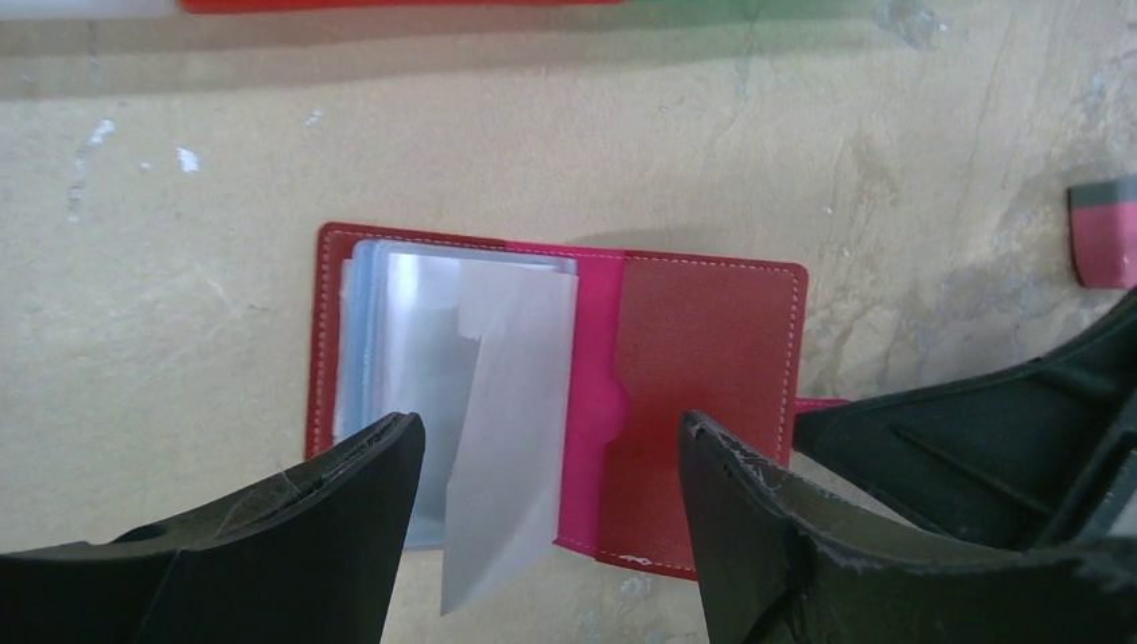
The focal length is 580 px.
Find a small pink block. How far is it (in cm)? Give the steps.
Pixel: (1102, 224)
Edges: (1104, 205), (1104, 287)
Span in pixels = 287 − 205 = 82 px
Physical span ≈ 3.8 cm
Distance = focal length × physical span ÷ span in pixels = 580 × 3.8 ÷ 82 = 26.9 cm
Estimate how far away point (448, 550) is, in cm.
19.0
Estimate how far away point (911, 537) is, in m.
0.07
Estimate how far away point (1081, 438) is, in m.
0.17
